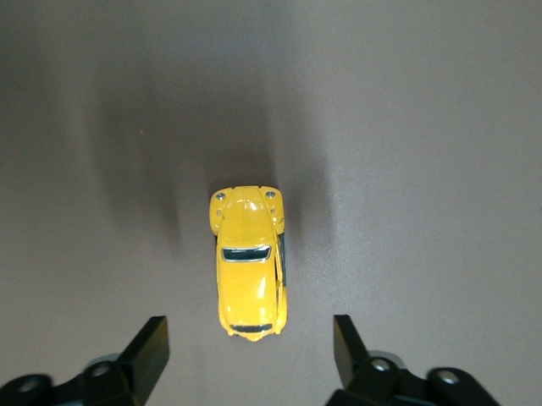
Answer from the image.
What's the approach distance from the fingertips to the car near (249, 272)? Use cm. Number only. 2.2
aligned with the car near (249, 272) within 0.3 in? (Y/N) N
